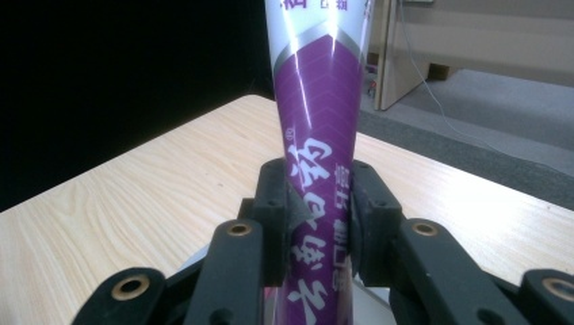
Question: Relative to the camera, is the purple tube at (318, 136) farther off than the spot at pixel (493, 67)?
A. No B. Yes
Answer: A

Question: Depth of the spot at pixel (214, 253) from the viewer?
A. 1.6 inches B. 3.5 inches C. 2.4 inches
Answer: C

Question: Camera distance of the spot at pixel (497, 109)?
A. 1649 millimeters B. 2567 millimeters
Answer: A

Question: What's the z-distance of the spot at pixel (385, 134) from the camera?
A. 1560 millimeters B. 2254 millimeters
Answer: A

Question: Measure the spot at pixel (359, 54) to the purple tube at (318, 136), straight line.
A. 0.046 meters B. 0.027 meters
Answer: B

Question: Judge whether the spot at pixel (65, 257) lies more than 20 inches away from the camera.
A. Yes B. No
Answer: B

